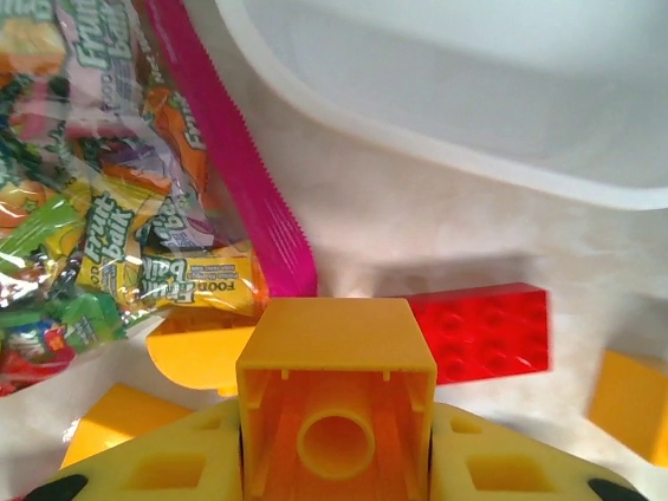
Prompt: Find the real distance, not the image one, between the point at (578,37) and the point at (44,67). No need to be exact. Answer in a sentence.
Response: A straight line from the point at (578,37) to the point at (44,67) would be 186 mm long.

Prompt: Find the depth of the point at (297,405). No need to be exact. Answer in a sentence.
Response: From the viewpoint of this photo, the point at (297,405) is 82 mm away.

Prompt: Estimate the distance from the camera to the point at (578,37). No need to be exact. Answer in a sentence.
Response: The camera is separated from the point at (578,37) by 180 mm.

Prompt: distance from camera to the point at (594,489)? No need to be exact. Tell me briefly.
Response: The depth of the point at (594,489) is 60 mm.

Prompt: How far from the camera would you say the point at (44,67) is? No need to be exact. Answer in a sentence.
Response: The distance between the lens and the point at (44,67) is 132 mm.

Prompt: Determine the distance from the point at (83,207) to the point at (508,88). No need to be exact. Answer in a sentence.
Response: As the crow flies, the point at (83,207) to the point at (508,88) is 156 mm.

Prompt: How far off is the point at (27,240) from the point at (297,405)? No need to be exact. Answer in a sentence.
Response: The distance from the point at (297,405) to the point at (27,240) is 103 mm.

